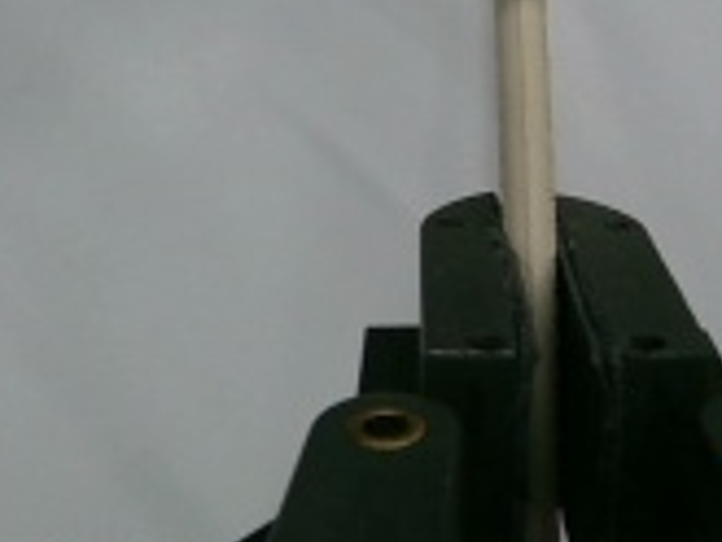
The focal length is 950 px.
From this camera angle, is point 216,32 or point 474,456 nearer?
point 474,456

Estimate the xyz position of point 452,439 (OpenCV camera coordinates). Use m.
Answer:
(0.007, 0.012, 0.070)

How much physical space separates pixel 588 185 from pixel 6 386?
15.2 centimetres

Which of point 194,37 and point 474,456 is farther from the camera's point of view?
point 194,37

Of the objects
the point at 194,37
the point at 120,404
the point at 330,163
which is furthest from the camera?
the point at 194,37

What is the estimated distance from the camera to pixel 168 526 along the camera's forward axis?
0.617ft

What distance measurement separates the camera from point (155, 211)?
23.2cm

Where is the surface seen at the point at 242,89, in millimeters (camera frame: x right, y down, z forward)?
(-31, -50, 260)

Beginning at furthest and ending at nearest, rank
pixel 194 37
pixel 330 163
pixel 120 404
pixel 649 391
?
1. pixel 194 37
2. pixel 330 163
3. pixel 120 404
4. pixel 649 391

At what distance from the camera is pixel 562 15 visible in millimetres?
298

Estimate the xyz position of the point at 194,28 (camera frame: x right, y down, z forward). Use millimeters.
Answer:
(-47, -70, 273)

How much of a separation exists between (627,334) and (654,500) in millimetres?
14

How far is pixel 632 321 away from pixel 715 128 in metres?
0.219

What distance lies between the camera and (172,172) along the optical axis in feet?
0.787

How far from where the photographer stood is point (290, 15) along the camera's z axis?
0.921 feet

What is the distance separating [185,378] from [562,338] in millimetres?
133

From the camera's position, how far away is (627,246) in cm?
9.2

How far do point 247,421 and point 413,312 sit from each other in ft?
0.152

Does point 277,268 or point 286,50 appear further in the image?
point 286,50

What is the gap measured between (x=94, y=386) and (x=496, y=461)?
14.2cm

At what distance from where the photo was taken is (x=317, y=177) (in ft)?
0.806

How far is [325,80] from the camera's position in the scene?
0.875ft

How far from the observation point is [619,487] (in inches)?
3.06
